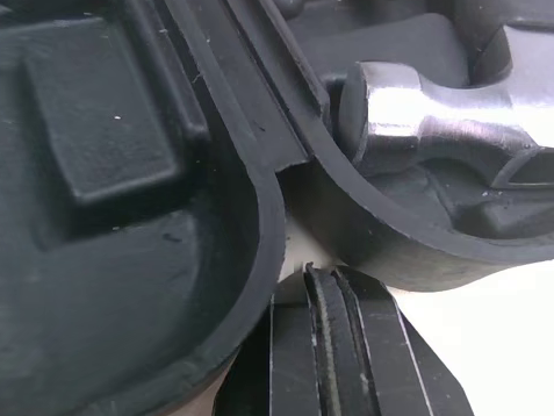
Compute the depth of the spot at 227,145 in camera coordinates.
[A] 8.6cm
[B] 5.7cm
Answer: A
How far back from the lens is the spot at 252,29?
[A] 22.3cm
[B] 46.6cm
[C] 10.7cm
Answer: C
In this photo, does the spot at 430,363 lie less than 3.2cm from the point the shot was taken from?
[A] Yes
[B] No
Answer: B
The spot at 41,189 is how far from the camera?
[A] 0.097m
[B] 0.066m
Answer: A
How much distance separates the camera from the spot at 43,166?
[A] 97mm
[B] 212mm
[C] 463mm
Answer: A
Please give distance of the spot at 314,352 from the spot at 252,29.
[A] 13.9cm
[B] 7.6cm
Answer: B
